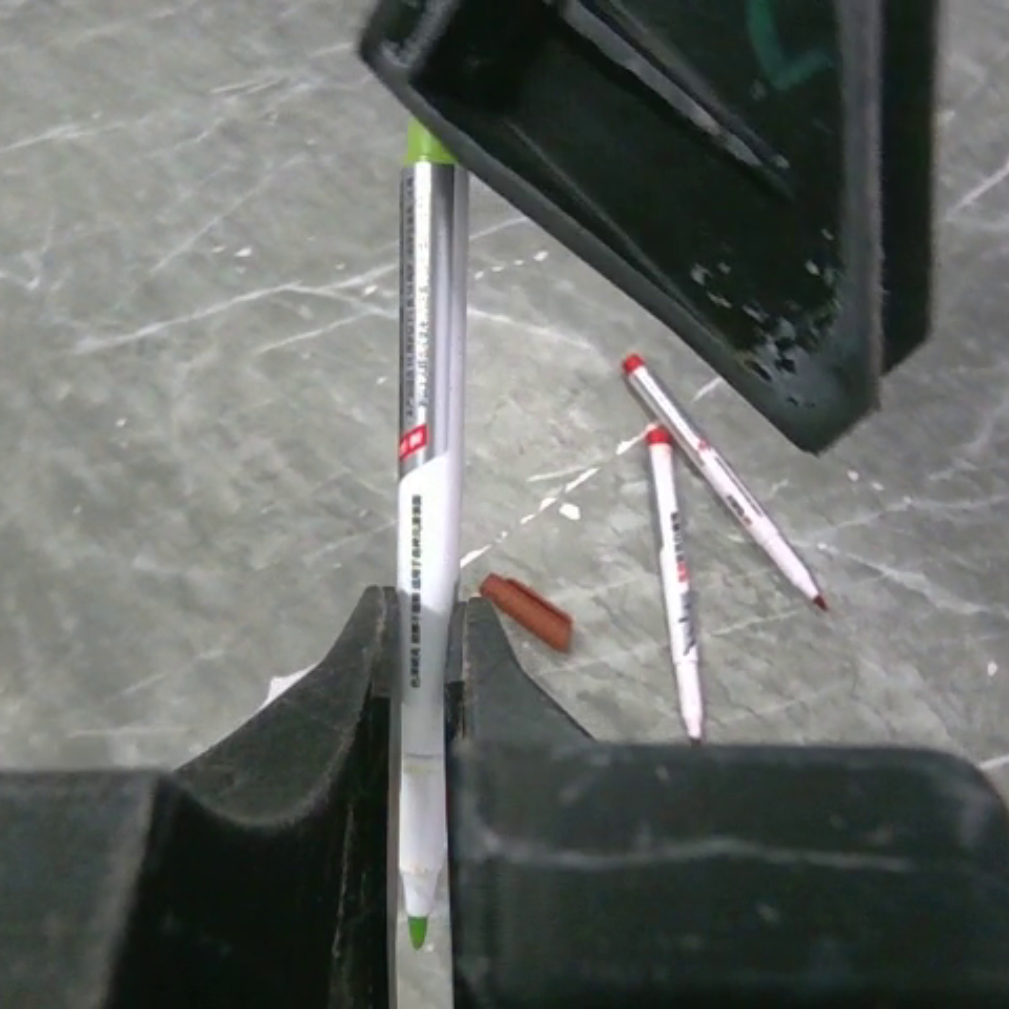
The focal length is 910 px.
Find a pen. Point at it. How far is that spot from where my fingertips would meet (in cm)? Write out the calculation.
Where the fingertips would meet: at (439, 615), depth ≈ 14.9 cm
Pen: at (665, 410), depth ≈ 39.8 cm
Forward = object depth - fingertip depth = 39.8 - 14.9 = 24.9 cm
Right of the fingertips ≈ 8.9 cm
Down from the fingertips ≈ -5.8 cm
Total distance = √(forward² + right² + down²) = √(24.9² + 8.9² + (-5.8)²) = 27.1 cm
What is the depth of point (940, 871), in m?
0.032
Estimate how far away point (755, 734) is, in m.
0.355
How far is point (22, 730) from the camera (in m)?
0.372
